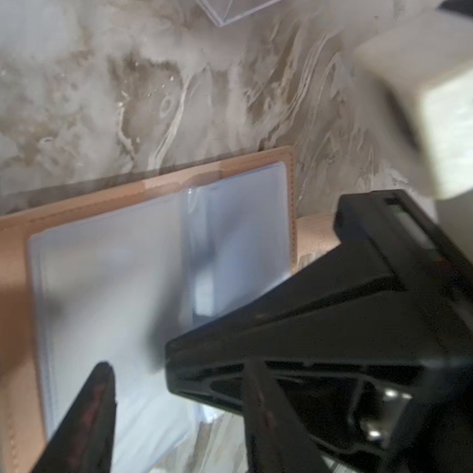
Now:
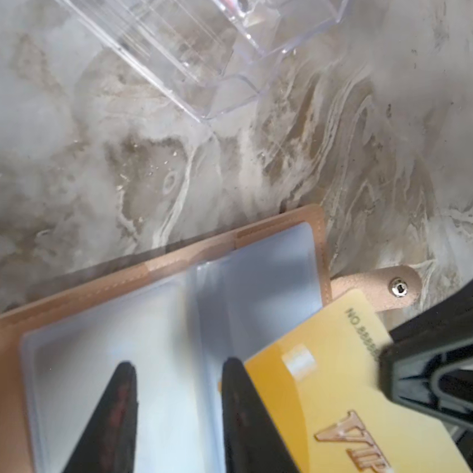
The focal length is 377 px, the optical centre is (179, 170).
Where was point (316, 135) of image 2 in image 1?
[293, 82]
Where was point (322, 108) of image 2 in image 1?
[300, 57]
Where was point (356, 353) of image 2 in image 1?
moved
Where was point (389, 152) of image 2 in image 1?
[349, 108]
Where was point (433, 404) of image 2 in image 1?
moved
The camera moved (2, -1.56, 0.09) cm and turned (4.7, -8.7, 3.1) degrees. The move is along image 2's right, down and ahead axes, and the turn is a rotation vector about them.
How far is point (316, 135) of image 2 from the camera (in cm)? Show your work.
Match in image 1: (293, 82)
Lens distortion: small
Without the rotation = (293, 82) rotated by (-4.7, 8.7, -3.1) degrees = (352, 102)
Parallax in x = 352 - 316 = 36 px
Pixels from centre = 352 - 179 = 173 px
Depth = (focal length · move right - pixels from centre · move ahead) / parallax = (377 · 2 - 173 · 0.09) / 36 = (754 - 15.57) / 36 = 738.43 / 36 = 20.5 cm
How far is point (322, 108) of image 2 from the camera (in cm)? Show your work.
Match in image 1: (300, 57)
Lens distortion: small, but non-square pixels can throw off triangulation
Depth ≈ 20.4 cm
